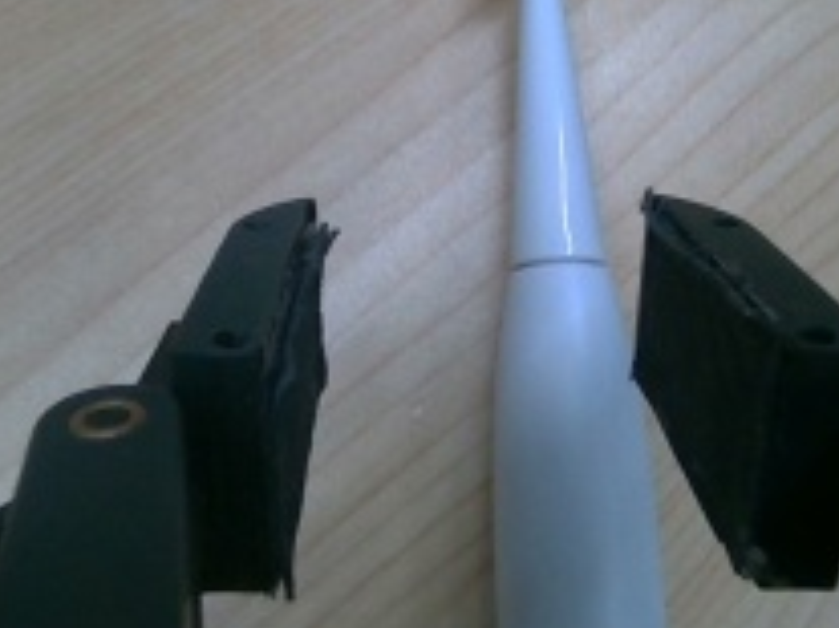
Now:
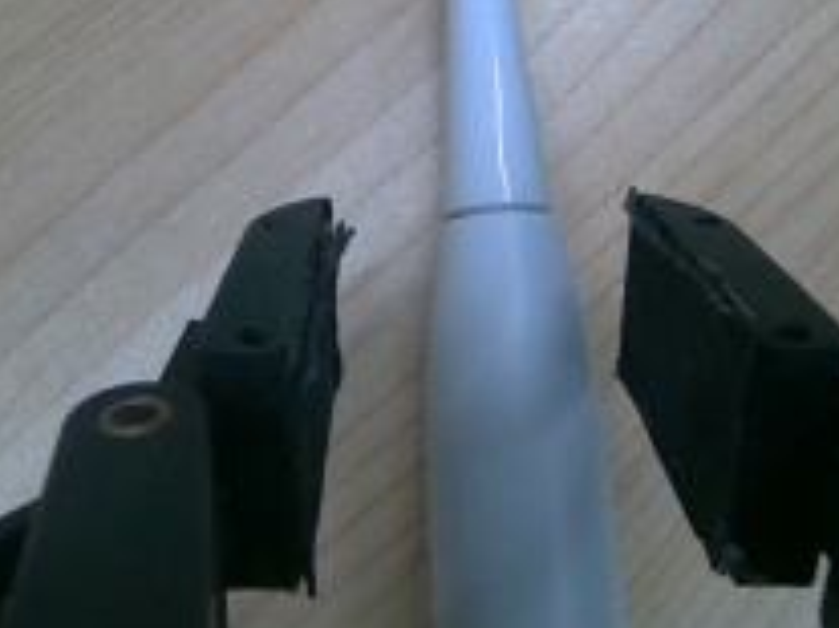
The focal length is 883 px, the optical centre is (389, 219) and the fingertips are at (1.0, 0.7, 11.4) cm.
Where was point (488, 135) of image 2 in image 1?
[553, 195]
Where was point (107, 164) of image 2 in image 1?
[212, 210]
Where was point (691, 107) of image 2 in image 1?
[724, 181]
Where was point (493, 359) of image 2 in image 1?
[554, 391]
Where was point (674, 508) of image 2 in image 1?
[700, 518]
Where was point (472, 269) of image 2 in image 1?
[536, 314]
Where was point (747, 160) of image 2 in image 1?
[774, 228]
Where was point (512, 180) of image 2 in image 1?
[574, 235]
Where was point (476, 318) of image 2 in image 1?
[540, 355]
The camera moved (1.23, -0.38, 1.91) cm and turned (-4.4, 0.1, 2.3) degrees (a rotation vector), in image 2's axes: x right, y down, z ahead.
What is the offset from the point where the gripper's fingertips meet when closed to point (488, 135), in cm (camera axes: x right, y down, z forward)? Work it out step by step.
Same point in image 1: (553, 195)
Lens distortion: small
Without the rotation = (553, 195) rotated by (4.4, -0.1, -2.3) degrees = (550, 120)
Shift in x = 550 - 488 = 62 px
Pixels from centre = 550 - 389 = 161 px
Depth = (focal length · move right - pixels from centre · move ahead) / shift = (883 · 1.23 - 161 · 1.91) / 62 = (1086.09 - 307.51) / 62 = 778.58 / 62 = 12.6 cm
Right of the camera = (x - centre x) · depth / focal length = (488 - 389) · 12.6 / 883 = 1.4 cm
Down from the camera = (y - centre y) · depth / focal length = (135 - 219) · 12.6 / 883 = -1.2 cm
From the fingertips = (right, down, depth) - fingertips = (1.4, -1.2, 12.6) - (1.0, 0.7, 11.4) = (0.4, -1.9, 1.2) cm
Between the fingers? no
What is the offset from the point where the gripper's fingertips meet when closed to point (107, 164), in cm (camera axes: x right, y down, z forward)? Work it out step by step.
Same point in image 1: (212, 210)
Lens distortion: small
Without the rotation = (212, 210) rotated by (4.4, -0.1, -2.3) degrees = (208, 149)
Shift in x = 208 - 107 = 101 px
Pixels from centre = 208 - 389 = -181 px
Depth = (focal length · move right - pixels from centre · move ahead) / shift = (883 · 1.23 - (-181) · 1.91) / 101 = (1086.09 - (-345.71)) / 101 = 1431.8 / 101 = 14.2 cm
Right of the camera = (x - centre x) · depth / focal length = (107 - 389) · 14.2 / 883 = -4.5 cm
Down from the camera = (y - centre y) · depth / focal length = (164 - 219) · 14.2 / 883 = -0.9 cm
From the fingertips = (right, down, depth) - fingertips = (-4.5, -0.9, 14.2) - (1.0, 0.7, 11.4) = (-5.5, -1.6, 2.8) cm
Between the fingers? no
